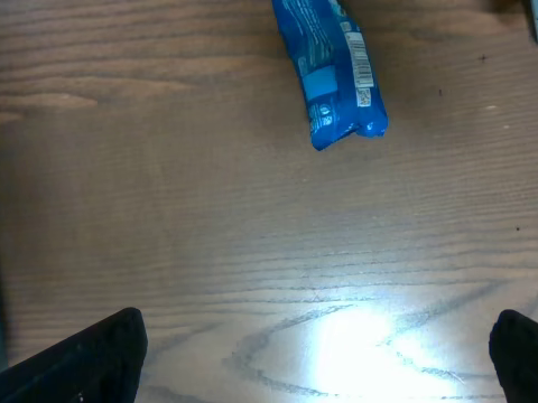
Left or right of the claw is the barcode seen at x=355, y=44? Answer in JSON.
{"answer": "right"}
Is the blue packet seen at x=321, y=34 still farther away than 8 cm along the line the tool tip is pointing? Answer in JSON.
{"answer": true}
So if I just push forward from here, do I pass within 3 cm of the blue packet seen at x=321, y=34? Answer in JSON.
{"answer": false}
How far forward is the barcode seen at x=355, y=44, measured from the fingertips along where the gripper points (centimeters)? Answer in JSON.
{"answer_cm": 18.3}
